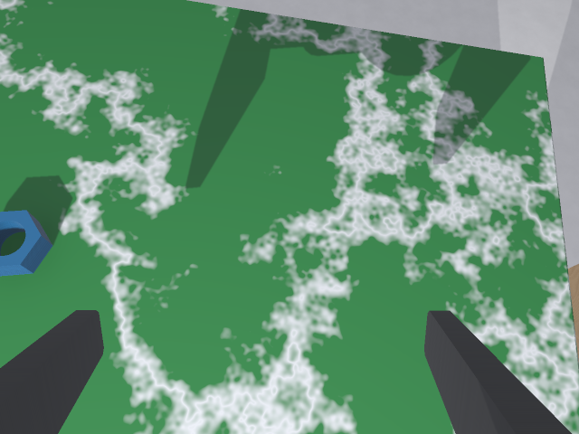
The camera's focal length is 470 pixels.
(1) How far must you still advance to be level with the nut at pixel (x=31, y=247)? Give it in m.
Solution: 0.053 meters.
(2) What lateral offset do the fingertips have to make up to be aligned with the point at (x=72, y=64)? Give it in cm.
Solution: Left 11.3 centimeters.
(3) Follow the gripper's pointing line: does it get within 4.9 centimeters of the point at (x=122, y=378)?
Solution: No.
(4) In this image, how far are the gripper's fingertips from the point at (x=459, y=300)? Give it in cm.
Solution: 11.3 centimeters.
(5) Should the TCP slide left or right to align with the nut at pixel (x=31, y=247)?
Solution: Left.
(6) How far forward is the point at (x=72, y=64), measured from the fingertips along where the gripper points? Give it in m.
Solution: 0.137 meters.
